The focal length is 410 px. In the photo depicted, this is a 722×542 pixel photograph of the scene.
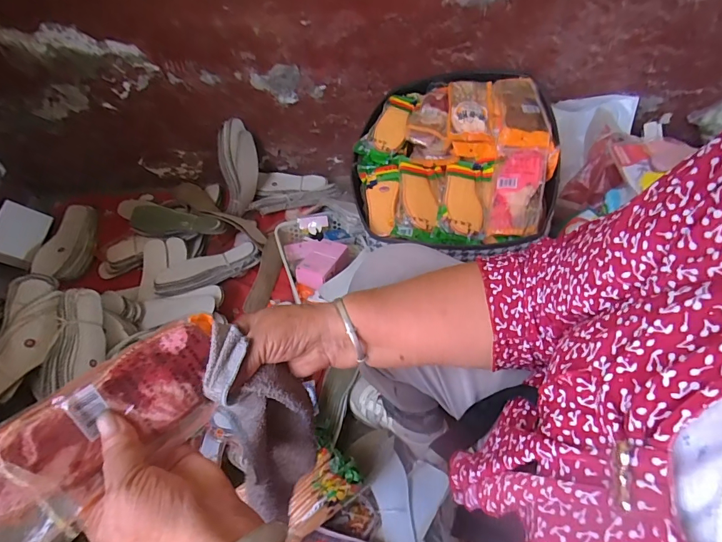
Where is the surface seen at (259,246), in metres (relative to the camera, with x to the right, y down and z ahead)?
(-0.246, -0.058, 0.988)

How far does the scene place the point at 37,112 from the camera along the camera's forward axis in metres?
0.99

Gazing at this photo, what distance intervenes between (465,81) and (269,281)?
0.60 meters

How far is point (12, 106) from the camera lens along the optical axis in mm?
965

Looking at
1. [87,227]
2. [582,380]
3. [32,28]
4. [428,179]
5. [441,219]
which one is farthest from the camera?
[87,227]

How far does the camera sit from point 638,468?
17.7cm

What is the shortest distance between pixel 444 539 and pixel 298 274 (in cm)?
53.9

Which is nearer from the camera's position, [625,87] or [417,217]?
[417,217]

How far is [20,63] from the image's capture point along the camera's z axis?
2.935 ft

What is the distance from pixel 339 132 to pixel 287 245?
36.7 centimetres

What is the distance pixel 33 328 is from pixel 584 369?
2.962 feet

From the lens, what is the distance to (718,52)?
1016 millimetres

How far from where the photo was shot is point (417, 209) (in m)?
0.72

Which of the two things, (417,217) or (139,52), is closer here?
(417,217)

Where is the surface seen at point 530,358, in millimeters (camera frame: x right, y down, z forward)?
(150, 78, 362)

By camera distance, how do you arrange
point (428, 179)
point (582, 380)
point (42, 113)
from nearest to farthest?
1. point (582, 380)
2. point (428, 179)
3. point (42, 113)

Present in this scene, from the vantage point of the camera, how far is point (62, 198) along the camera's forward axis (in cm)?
117.9

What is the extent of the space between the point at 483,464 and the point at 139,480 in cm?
23.1

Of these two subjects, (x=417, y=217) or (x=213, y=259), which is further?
(x=213, y=259)

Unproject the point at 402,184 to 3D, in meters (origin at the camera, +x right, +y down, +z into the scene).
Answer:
(0.076, -0.157, 0.743)

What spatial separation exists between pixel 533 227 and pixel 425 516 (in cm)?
50.5

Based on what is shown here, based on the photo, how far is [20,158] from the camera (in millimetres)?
1074

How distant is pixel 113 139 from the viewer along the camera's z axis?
107.0 centimetres
